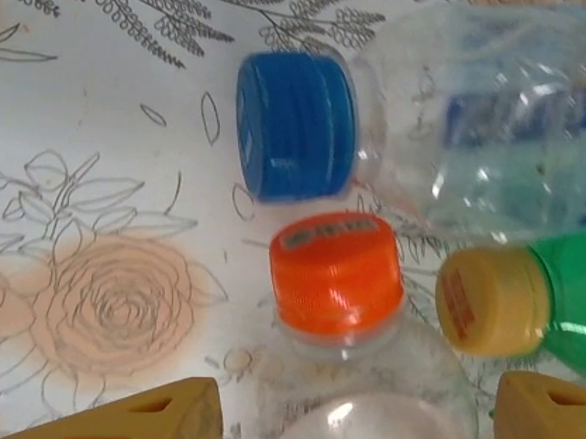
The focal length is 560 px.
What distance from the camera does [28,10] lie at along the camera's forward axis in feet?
0.409

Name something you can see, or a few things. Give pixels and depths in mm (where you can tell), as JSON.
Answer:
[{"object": "blue-capped soda bottle", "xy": [509, 125], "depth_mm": 107}, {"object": "clear orange-capped bottle", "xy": [340, 280]}]

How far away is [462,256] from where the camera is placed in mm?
149

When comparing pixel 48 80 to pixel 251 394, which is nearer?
pixel 48 80

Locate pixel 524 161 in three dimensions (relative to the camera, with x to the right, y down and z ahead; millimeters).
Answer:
(48, -12, 111)

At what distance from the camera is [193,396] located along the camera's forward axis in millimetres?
85

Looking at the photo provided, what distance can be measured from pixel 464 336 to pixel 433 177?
0.054 meters

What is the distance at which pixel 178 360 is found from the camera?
0.165 m

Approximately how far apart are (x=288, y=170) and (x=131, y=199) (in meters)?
0.053

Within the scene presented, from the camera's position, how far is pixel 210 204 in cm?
15.1

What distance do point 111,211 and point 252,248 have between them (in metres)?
0.038

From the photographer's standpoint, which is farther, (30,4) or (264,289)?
(264,289)

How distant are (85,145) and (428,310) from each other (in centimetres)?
11.7

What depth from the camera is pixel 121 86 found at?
13.5 centimetres

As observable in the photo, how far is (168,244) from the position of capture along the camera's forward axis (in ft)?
0.498

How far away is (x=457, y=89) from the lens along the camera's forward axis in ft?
0.349

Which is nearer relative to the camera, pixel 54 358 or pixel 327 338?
pixel 327 338

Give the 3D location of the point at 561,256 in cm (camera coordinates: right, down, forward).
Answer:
(7.4, 1.0, 14.7)
